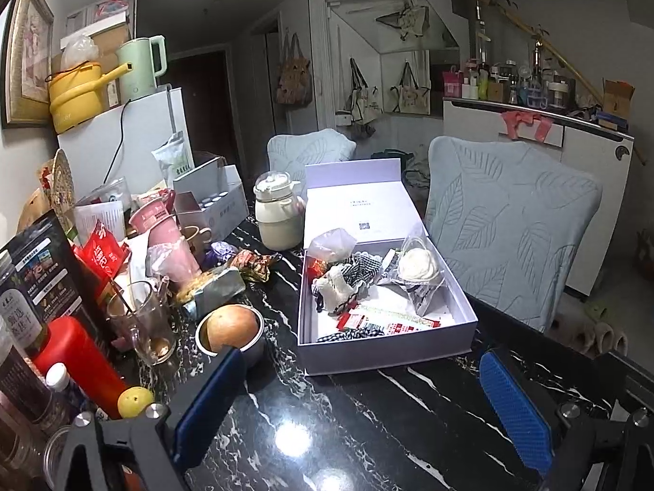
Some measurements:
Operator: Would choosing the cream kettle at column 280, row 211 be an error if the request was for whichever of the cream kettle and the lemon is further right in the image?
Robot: No.
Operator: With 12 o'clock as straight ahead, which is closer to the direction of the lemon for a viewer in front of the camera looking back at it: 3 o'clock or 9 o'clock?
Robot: 3 o'clock.
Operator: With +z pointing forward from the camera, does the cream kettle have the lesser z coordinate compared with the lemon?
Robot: No.
